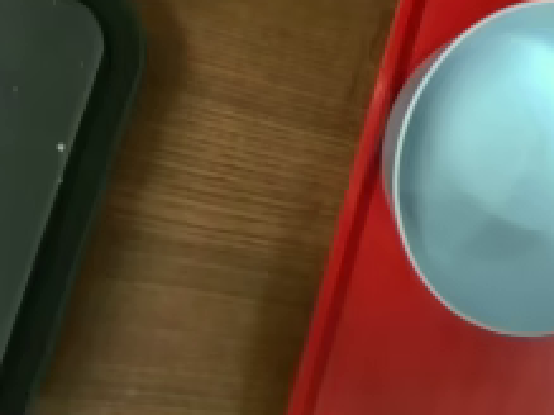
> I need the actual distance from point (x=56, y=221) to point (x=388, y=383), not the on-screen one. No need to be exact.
14 centimetres
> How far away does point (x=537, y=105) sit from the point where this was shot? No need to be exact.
31 centimetres
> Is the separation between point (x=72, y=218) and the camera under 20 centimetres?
no
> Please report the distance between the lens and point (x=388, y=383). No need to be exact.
33 centimetres
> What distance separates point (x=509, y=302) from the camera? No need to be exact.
30 centimetres
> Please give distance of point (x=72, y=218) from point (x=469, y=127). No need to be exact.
15 centimetres
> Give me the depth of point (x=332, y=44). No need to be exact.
30 centimetres
